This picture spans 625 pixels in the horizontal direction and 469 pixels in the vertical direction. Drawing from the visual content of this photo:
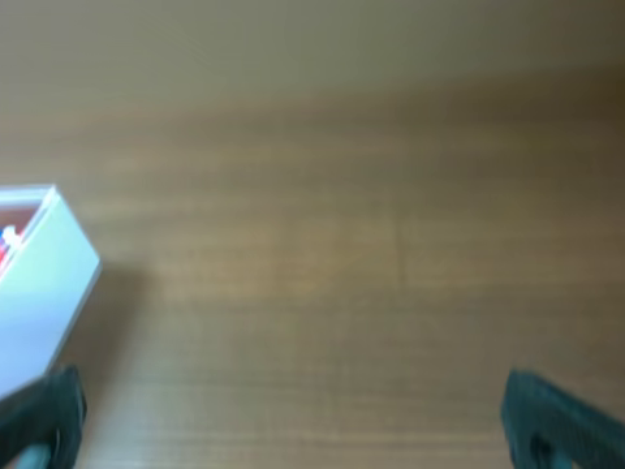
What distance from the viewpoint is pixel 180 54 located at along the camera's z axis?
598 millimetres

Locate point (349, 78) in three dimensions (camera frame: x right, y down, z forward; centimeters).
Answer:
(5.4, -23.0, 62.5)

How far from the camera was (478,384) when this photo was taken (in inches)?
11.64

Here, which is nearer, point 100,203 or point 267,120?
point 100,203

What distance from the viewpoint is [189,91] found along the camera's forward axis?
639 millimetres

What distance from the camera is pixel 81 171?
526 millimetres

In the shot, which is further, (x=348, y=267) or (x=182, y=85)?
(x=182, y=85)

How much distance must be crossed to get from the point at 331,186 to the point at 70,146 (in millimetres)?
378

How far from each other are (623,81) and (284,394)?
0.621 m

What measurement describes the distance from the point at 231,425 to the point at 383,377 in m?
0.111

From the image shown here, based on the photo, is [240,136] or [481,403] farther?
[240,136]

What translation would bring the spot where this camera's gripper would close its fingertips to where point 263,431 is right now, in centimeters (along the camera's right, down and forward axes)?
(-2.9, 9.7, 18.6)

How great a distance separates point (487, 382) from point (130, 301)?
29.4 centimetres

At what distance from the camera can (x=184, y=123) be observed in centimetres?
59.3

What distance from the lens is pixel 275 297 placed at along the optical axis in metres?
0.362

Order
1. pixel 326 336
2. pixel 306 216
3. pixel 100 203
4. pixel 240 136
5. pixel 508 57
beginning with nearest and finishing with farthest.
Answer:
pixel 326 336 < pixel 306 216 < pixel 100 203 < pixel 240 136 < pixel 508 57

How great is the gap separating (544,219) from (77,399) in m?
0.421

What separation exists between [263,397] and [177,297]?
0.410 ft

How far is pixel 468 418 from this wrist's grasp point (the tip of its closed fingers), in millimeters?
230

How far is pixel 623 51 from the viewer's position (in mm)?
600

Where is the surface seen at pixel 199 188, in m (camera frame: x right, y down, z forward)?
(-0.130, -0.053, 0.481)

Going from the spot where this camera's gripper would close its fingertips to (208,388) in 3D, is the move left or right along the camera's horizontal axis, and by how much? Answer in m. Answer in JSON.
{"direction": "left", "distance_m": 0.072}

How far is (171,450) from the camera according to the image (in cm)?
27.6

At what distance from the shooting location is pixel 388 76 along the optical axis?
62.4cm

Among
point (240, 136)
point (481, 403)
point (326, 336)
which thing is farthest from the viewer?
point (240, 136)

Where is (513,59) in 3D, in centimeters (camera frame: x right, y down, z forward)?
(28.6, -25.0, 60.7)

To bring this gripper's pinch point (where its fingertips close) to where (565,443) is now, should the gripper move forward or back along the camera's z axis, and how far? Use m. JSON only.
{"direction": "back", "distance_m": 0.020}
